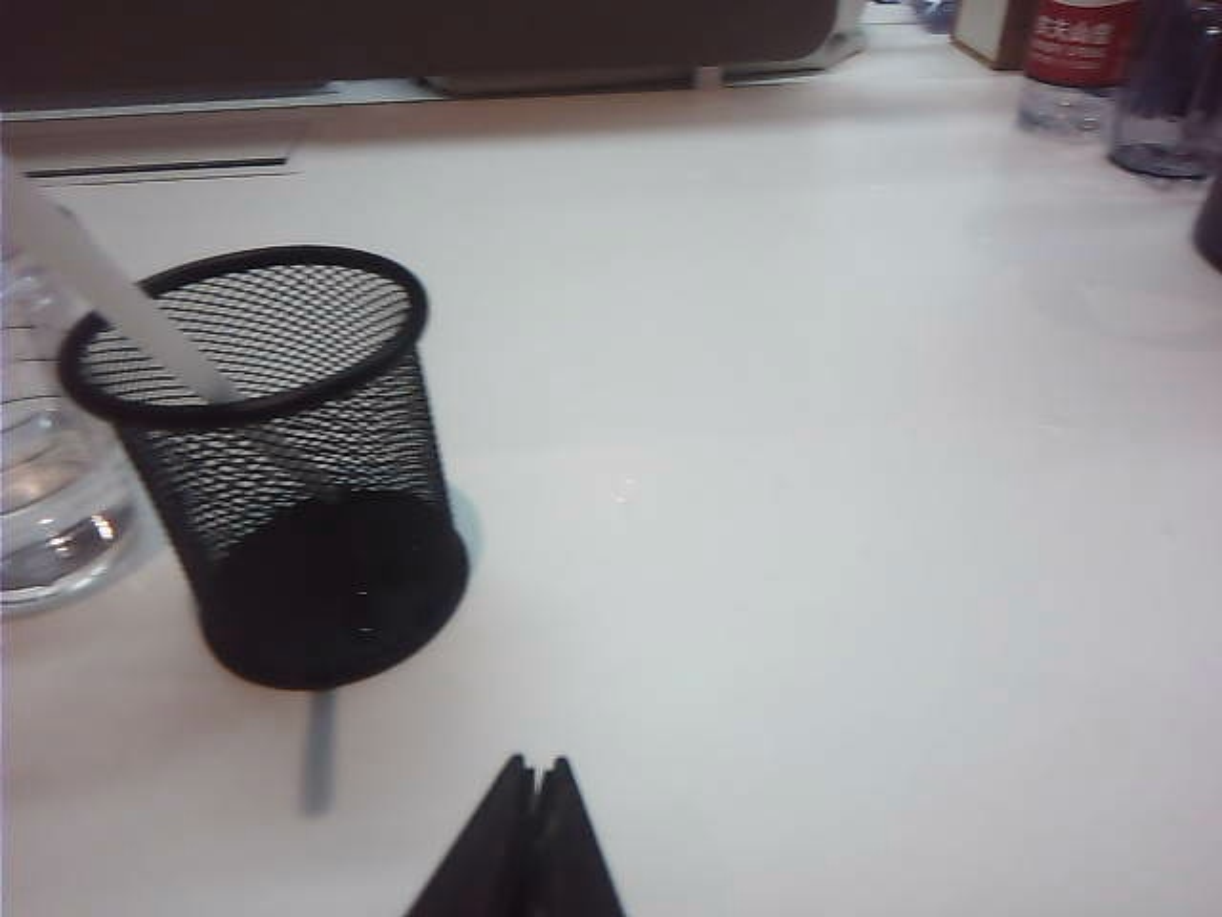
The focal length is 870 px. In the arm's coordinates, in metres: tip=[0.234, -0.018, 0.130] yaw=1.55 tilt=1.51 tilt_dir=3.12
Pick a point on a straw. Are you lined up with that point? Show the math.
Straw: pixel (117, 297)
Where the gripper would land if lowered vertically: below the picture
Offset right in the picture ≈ -0.078 m
Offset up in the picture ≈ 0.077 m
Picture right, in the arm's axes = (cos(yaw), sin(yaw)) = (cos(1.55), sin(1.55)) = (0.021, 1.000)
Picture up, in the arm's axes = (-sin(yaw), cos(yaw)) = (-1.000, 0.021)
Move = offset right × picture right + offset up × picture up = -0.078 × (0.021, 1.000) + 0.077 × (-1.000, 0.021) = (-0.079, -0.076) m
Target = tip + move = (0.234, -0.018) + (-0.079, -0.076) = (0.155, -0.094) m
Distance to move = √((-0.079)² + (-0.076)²) = 0.110 m
Lined up (within 0.02 m)? 0.110 ≥ 0.02, so no
